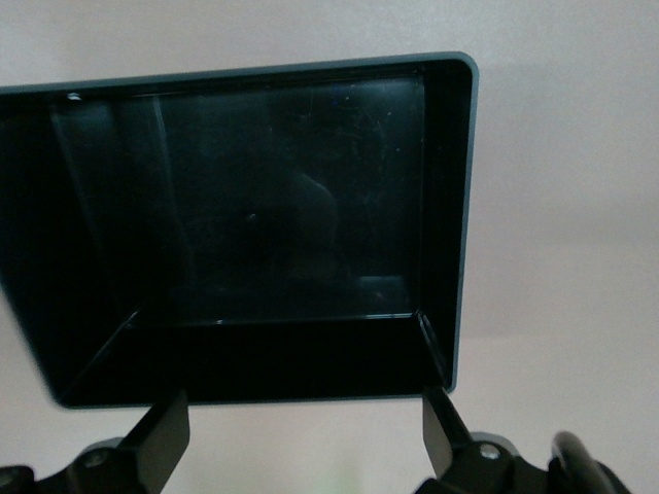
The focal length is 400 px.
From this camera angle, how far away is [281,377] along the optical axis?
33.6 centimetres

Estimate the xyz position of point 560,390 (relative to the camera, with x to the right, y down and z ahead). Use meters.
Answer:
(0.252, 0.157, 0.435)

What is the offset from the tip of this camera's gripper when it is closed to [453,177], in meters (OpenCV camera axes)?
(0.094, -0.108, 0.107)

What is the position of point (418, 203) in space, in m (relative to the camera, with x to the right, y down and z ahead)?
(0.077, -0.040, 0.355)

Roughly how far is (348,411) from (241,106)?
344 millimetres

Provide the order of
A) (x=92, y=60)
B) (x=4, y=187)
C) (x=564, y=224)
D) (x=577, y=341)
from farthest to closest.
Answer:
(x=577, y=341), (x=564, y=224), (x=92, y=60), (x=4, y=187)

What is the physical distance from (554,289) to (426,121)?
0.210 meters

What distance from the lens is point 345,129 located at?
331 mm

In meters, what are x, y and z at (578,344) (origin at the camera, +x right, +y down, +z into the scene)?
(0.255, 0.099, 0.410)

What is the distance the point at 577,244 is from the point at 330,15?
0.294 metres

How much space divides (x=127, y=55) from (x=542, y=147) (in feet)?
1.138

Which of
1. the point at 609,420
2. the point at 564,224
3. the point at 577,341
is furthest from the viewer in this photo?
the point at 609,420

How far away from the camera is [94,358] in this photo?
37.2 cm

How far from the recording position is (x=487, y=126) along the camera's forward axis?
327 mm

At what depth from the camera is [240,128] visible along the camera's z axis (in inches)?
13.12

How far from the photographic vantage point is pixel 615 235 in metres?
0.361

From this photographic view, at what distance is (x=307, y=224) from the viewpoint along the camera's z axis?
36.7 cm

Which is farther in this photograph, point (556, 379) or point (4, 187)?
point (556, 379)

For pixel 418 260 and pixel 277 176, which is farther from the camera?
pixel 418 260

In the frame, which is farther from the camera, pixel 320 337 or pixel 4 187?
pixel 320 337

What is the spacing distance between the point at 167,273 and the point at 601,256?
417 mm

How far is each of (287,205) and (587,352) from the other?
1.134 ft

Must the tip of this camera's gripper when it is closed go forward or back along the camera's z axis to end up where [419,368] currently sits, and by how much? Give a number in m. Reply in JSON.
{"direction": "forward", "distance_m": 0.170}

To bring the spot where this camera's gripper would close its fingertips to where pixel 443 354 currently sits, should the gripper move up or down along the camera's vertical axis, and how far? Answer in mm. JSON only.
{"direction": "down", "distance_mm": 28}

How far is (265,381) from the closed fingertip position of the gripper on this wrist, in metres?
0.182

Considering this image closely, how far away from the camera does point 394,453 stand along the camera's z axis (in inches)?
19.01

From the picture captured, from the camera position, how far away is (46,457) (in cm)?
50.7
